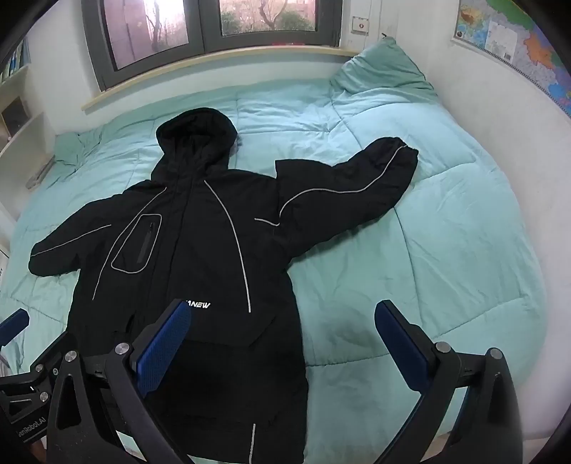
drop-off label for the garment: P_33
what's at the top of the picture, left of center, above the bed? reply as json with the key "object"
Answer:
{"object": "window"}
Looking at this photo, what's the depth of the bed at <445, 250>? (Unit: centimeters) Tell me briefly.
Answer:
Depth: 36.1 cm.
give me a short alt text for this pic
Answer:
black hooded garment spread out on a bed
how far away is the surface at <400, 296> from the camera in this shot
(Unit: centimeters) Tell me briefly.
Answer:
37.9 cm or so.
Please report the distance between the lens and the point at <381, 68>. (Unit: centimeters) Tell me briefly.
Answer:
Maybe 58.5 cm.
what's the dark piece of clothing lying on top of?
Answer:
it's lying on a bed with pale teal bedding.
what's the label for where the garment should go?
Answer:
P_33
